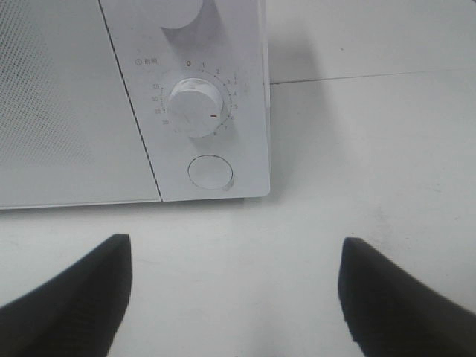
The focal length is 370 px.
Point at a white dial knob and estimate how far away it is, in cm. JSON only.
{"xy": [195, 100], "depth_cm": 23.8}
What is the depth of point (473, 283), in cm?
24.3
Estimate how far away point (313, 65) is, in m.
0.528
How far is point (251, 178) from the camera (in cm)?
29.8
